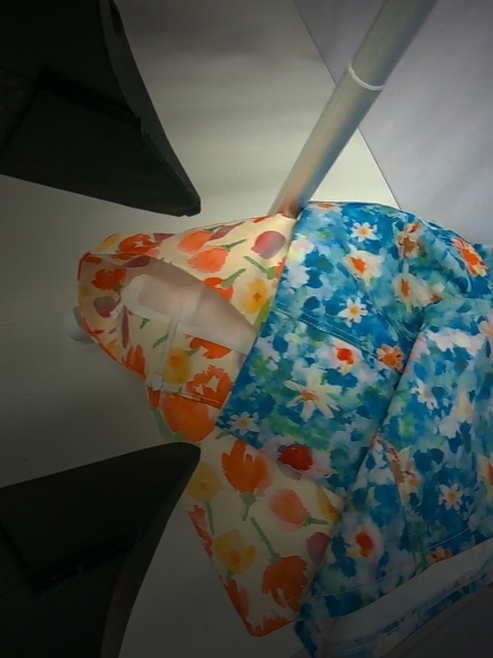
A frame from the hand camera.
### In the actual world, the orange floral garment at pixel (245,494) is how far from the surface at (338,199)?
0.40 meters

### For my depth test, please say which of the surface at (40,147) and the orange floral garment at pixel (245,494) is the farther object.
The orange floral garment at pixel (245,494)

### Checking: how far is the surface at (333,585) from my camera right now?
0.24 meters

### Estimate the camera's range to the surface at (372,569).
0.24 meters

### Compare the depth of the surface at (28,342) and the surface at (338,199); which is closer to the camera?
The surface at (28,342)

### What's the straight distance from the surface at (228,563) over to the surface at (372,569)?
0.10 meters

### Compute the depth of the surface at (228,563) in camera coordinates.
0.27 meters

